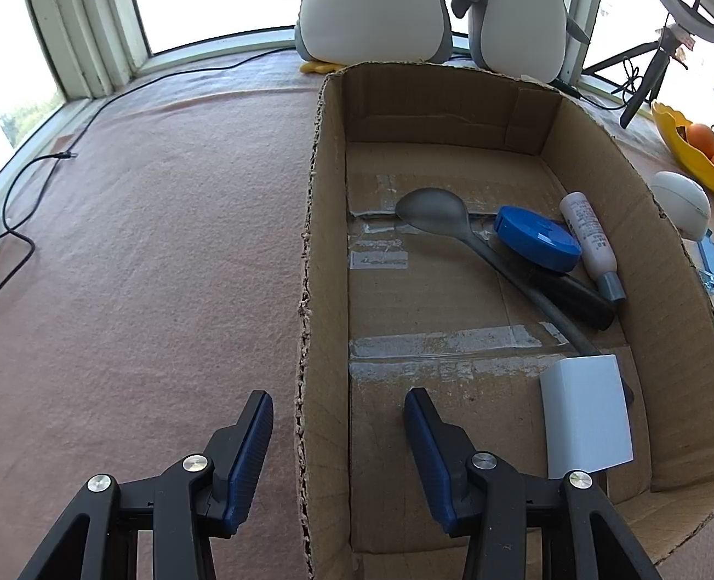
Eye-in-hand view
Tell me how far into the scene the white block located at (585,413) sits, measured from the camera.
roughly 10 cm
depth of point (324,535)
roughly 7 cm
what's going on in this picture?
a gripper's black and blue jaws are over the near end of an open cardboard box holding a few small items, on a pinkish cloth-like surface by some windows.
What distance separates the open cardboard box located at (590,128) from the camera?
roughly 16 cm
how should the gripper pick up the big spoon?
close the jaws across its long thin handle and lift it gently, since other things are lying close to it.
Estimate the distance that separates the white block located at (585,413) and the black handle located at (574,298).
roughly 6 cm
